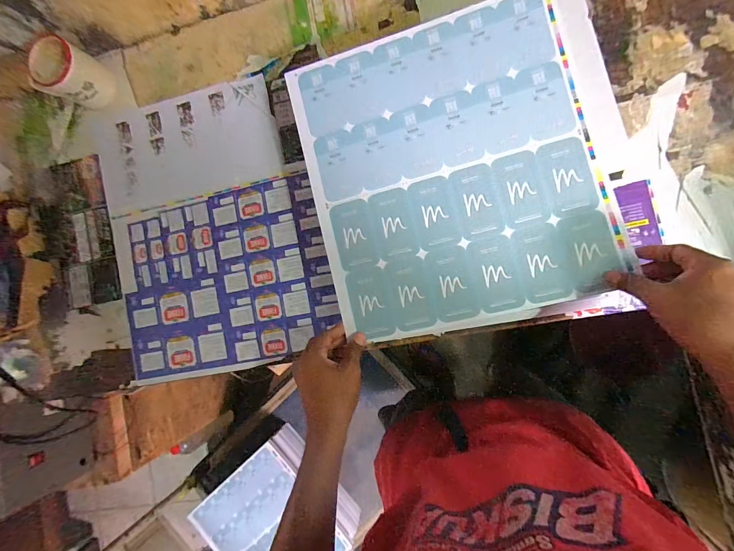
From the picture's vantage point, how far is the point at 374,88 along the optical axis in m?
0.465

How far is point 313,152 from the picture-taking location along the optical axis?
478 millimetres

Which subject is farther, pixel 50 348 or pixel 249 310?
pixel 50 348

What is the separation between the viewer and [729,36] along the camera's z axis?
46.7cm

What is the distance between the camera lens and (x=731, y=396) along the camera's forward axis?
0.974 ft

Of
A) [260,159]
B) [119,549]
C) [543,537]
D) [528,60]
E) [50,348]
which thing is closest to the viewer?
[543,537]

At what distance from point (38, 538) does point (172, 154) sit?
1.810 metres

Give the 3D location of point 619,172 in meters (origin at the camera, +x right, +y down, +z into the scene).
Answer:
(0.358, -0.146, 0.482)

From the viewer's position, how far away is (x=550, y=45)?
42.4cm

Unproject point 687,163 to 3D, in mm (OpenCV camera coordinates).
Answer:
(440, -153, 466)

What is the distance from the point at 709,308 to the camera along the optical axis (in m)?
0.302

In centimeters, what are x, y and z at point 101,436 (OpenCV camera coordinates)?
(-67.7, 41.1, 86.6)

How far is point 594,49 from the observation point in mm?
494

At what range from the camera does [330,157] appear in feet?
1.558

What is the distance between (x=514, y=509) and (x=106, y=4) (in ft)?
2.862

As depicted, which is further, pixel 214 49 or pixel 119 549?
pixel 119 549

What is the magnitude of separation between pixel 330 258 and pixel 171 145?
389 mm

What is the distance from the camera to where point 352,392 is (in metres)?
0.395

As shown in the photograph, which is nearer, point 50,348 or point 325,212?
point 325,212

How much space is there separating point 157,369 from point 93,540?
68.39 inches

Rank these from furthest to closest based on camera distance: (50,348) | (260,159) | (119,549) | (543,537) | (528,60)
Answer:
(119,549) → (50,348) → (260,159) → (528,60) → (543,537)

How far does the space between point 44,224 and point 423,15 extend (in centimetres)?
78.2

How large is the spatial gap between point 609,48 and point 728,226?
0.296 m
